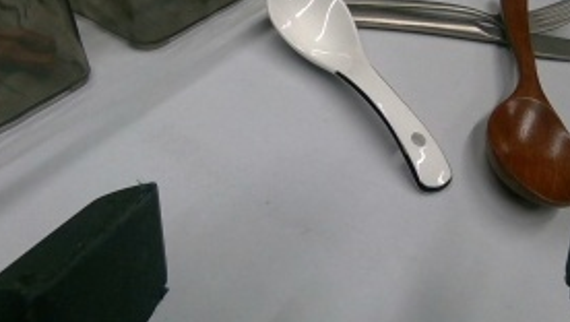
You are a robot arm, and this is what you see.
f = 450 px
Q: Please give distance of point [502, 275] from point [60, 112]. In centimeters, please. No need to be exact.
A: Roughly 18cm.
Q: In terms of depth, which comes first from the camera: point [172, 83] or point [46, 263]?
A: Point [46, 263] is in front.
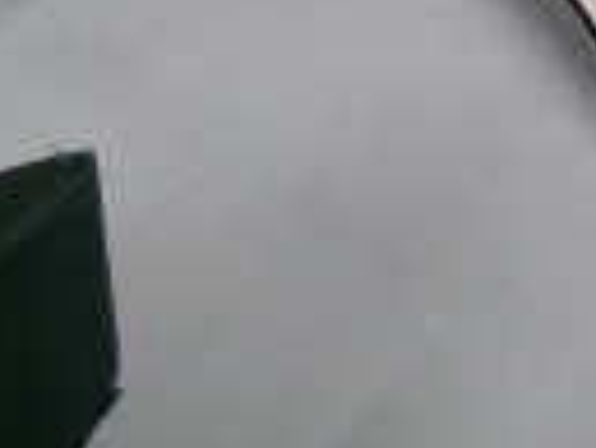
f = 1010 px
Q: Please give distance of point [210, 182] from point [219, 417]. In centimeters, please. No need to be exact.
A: Roughly 4cm.
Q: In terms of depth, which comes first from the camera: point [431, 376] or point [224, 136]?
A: Point [431, 376] is in front.
